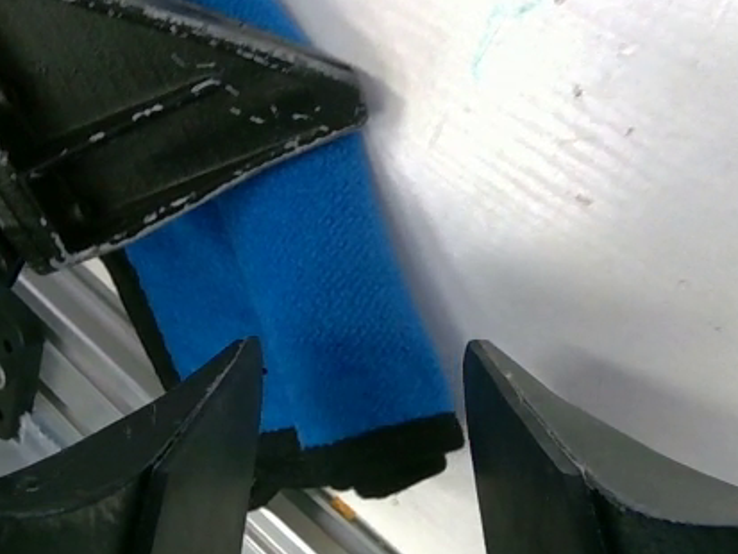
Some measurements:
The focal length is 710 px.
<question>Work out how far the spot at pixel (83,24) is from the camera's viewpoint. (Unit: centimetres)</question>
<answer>14.2 cm</answer>
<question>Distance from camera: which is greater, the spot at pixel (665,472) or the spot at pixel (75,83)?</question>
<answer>The spot at pixel (75,83)</answer>
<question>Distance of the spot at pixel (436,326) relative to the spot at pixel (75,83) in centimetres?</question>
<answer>10.5 cm</answer>
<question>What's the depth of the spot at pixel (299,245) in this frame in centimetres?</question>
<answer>17.6 cm</answer>
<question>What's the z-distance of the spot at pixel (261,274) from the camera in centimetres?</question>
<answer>18.1 cm</answer>
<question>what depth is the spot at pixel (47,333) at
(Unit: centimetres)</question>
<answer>30.3 cm</answer>
